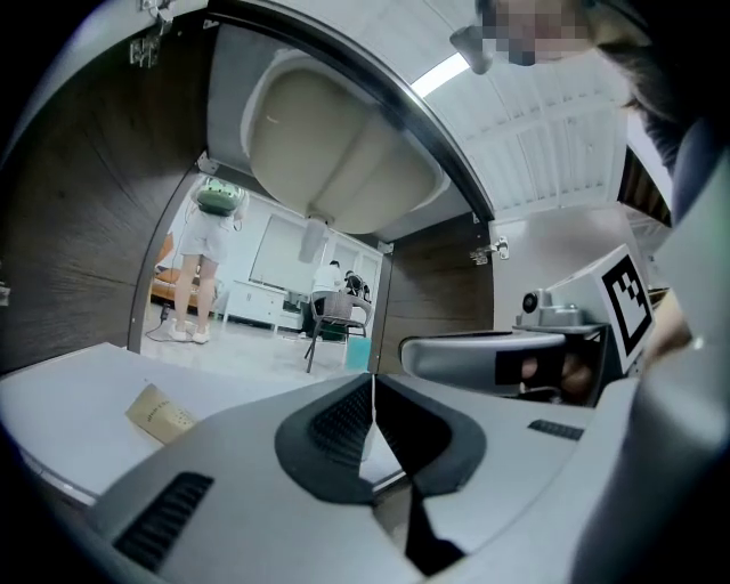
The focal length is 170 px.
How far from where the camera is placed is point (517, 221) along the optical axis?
0.331 meters

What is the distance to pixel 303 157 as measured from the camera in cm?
25.3

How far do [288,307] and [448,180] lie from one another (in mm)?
4048

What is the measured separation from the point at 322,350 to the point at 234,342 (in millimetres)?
1017

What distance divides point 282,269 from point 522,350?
13.768ft

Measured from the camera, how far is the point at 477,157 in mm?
1903

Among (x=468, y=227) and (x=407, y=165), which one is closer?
(x=407, y=165)

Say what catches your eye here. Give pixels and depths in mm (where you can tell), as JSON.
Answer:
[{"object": "sink basin", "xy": [331, 148], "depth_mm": 243}, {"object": "packet", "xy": [161, 413]}]

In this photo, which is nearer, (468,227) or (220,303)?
(468,227)

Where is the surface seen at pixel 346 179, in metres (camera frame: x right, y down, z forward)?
(-0.040, -0.209, 0.287)

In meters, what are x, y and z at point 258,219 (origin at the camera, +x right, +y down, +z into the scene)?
(-2.440, -1.607, 3.311)

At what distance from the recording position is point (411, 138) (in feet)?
0.853

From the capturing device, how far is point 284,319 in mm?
3551

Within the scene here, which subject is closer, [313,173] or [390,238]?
[313,173]

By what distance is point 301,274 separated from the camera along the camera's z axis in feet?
13.154

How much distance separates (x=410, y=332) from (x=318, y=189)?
1.547 feet

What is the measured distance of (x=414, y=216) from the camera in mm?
552

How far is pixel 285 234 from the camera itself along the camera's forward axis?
3.754 metres
